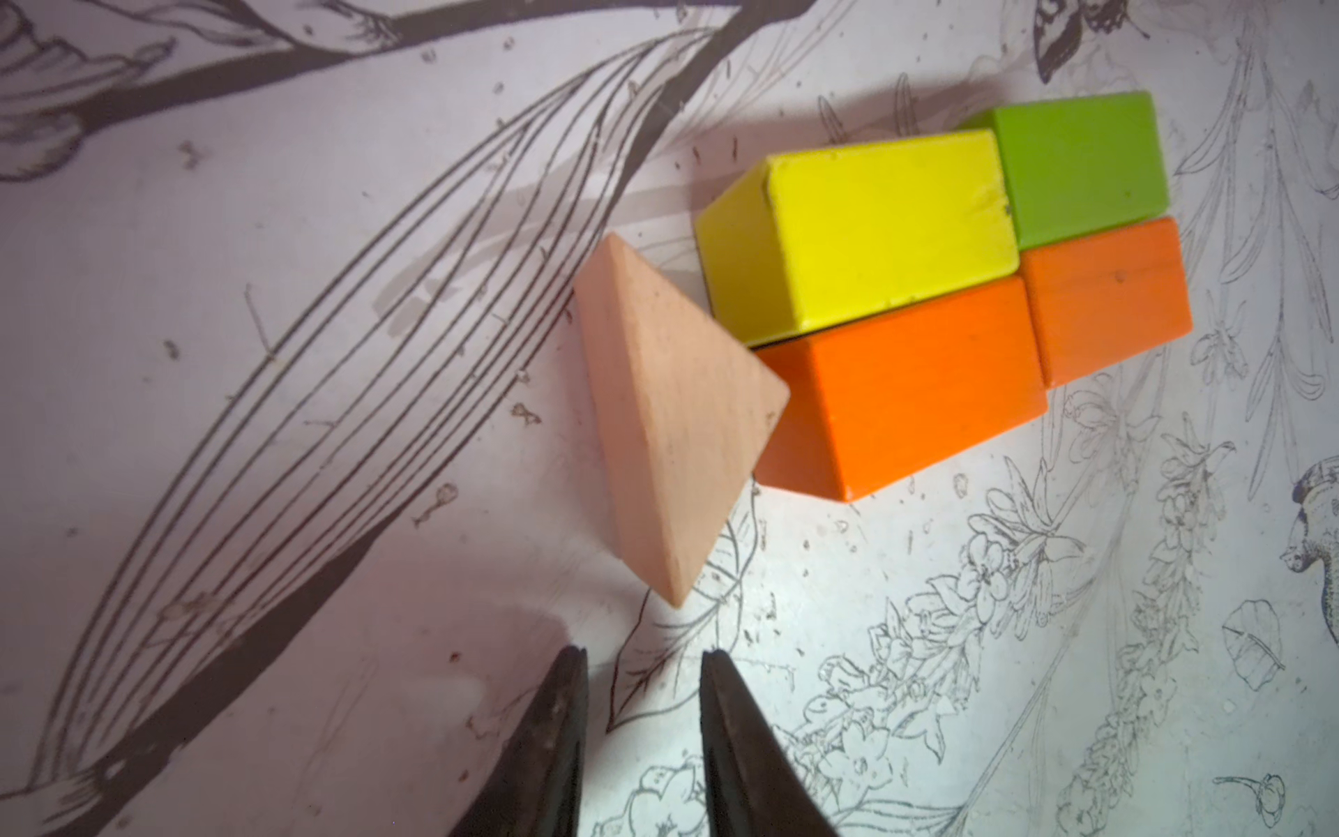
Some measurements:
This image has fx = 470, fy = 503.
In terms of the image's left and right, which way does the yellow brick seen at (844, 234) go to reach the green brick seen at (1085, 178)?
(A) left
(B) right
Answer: B
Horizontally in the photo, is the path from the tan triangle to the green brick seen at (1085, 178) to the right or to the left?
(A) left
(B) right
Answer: B
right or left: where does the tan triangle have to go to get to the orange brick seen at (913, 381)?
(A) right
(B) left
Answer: A
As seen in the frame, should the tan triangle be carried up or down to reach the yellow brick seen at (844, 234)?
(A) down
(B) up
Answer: B
